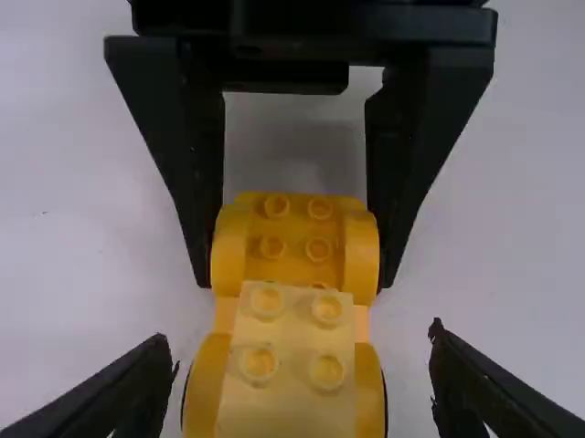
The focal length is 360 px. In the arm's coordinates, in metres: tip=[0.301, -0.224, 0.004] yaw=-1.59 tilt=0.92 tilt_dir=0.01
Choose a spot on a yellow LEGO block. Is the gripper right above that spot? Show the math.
Yellow LEGO block: pixel (307, 241)
Going straight down, the gripper lands at: (302, 351)
Error right in the picture ≈ 0.001 m
Error up in the picture ≈ 0.037 m
Picture right, in the arm's axes = (cos(yaw), sin(yaw)) = (cos(-1.59), sin(-1.59)) = (-0.019, -1.000)
Picture up, in the arm's axes = (-sin(yaw), cos(yaw)) = (1.000, -0.019)
Move = error right × picture right + error up × picture up = 0.001 × (-0.019, -1.000) + 0.037 × (1.000, -0.019) = (0.037, -0.002) m
Goal = tip + move = (0.301, -0.224) + (0.037, -0.002) = (0.338, -0.226) m
Length of the move = √(0.037² + (-0.002)²) = 0.037 m
Lined up (within 0.02 m)? 0.037 ≥ 0.02, so no
